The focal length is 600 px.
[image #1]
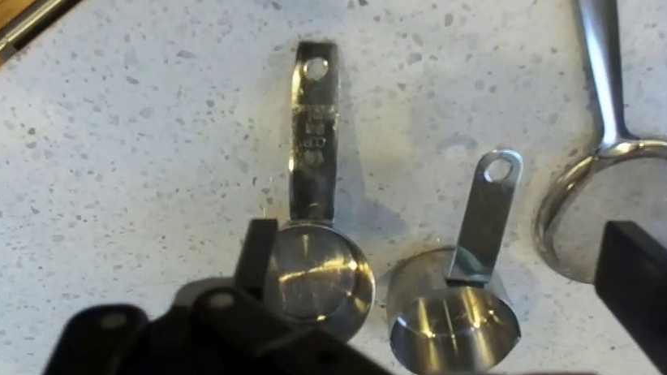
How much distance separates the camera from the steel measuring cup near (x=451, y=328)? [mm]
266 mm
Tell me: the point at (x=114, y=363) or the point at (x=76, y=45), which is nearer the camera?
The point at (x=114, y=363)
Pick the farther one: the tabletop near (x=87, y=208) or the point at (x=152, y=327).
The tabletop near (x=87, y=208)
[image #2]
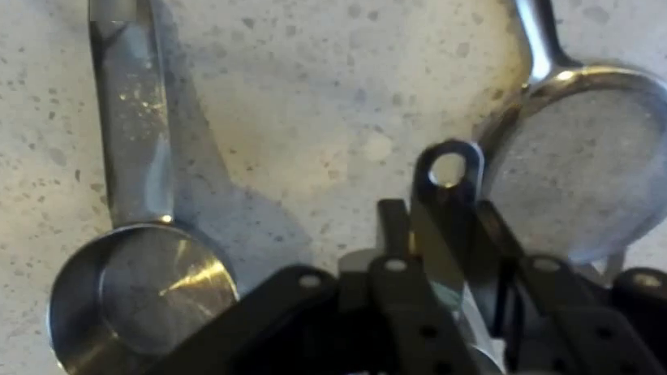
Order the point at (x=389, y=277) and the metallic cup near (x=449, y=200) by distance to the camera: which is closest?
The point at (x=389, y=277)
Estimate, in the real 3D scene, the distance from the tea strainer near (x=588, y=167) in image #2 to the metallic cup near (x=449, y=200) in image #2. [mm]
51 mm
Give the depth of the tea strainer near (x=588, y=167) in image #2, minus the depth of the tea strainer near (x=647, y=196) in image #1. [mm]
-61 mm
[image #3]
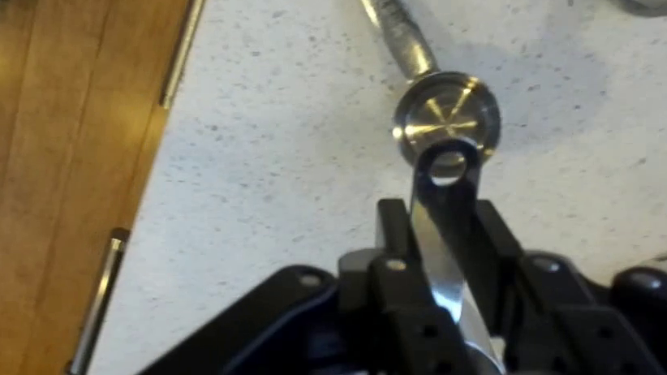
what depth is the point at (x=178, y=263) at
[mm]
380 mm
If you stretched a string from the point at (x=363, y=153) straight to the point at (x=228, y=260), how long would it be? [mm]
112 mm
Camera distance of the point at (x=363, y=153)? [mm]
344 mm
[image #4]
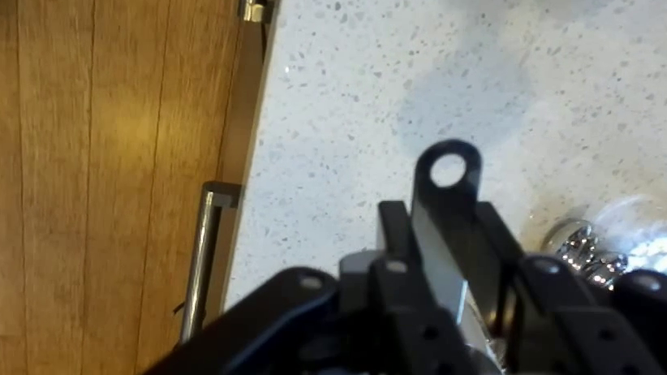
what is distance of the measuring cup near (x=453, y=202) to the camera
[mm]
171 mm
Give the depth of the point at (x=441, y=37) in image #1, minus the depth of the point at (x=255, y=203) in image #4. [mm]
-97 mm
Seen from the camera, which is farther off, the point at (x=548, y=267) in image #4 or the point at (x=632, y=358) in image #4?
The point at (x=548, y=267) in image #4
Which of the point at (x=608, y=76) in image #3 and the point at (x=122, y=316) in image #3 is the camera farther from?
The point at (x=122, y=316) in image #3
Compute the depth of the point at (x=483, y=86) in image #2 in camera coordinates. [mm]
182 mm
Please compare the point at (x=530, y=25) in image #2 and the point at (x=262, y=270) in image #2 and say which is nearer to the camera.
The point at (x=530, y=25) in image #2
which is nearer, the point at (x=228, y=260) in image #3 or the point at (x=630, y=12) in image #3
The point at (x=630, y=12) in image #3
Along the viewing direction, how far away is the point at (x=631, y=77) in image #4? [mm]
312 mm
